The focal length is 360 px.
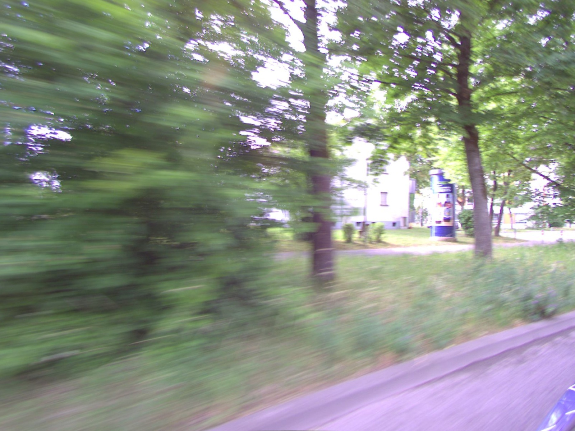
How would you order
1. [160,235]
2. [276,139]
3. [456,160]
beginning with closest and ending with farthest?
[160,235]
[276,139]
[456,160]

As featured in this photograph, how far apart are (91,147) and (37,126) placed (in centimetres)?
35

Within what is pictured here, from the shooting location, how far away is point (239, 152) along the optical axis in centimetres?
465

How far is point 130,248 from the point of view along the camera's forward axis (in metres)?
3.71

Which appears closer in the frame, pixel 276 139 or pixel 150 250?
pixel 150 250

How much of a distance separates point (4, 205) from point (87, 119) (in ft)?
3.62

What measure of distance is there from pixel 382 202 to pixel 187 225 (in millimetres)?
28236

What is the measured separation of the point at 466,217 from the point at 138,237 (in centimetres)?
2522

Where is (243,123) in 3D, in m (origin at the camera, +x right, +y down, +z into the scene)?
(-0.44, -0.88, 3.55)

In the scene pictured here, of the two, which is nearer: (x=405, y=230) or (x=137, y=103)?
(x=137, y=103)

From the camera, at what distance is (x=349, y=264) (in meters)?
8.37

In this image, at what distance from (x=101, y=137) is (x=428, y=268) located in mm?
7675

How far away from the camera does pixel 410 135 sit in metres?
10.4

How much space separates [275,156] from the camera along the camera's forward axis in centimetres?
493

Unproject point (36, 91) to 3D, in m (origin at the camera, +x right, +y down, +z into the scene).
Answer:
(-1.50, -0.72, 2.17)

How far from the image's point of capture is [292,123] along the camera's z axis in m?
3.40

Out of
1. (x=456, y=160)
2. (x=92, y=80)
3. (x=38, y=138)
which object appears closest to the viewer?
(x=92, y=80)

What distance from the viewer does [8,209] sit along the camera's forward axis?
277 centimetres

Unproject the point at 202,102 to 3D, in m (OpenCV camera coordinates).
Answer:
(-0.58, -0.75, 2.44)

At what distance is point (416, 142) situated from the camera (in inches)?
418

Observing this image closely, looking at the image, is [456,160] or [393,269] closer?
[393,269]

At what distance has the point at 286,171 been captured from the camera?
471cm

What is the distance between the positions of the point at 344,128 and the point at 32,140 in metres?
2.96
